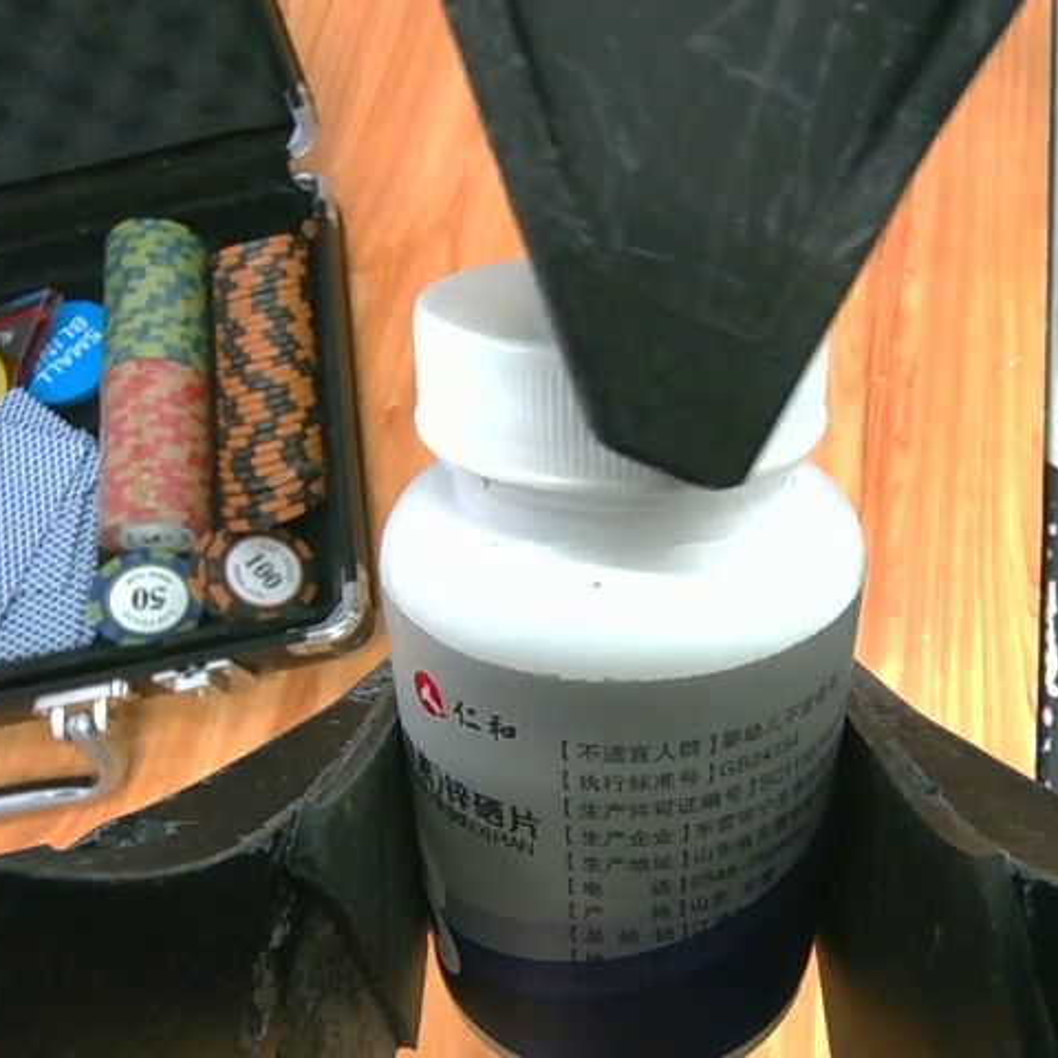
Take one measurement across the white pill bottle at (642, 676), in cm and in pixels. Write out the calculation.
Physical span ≈ 4.4 cm
Edges: (392, 642), (842, 704)
Span in the image = √((842 - 392)² + (704 - 642)²) = 454 px
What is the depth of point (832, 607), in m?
0.09
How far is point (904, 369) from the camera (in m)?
0.38
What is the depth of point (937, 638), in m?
0.34
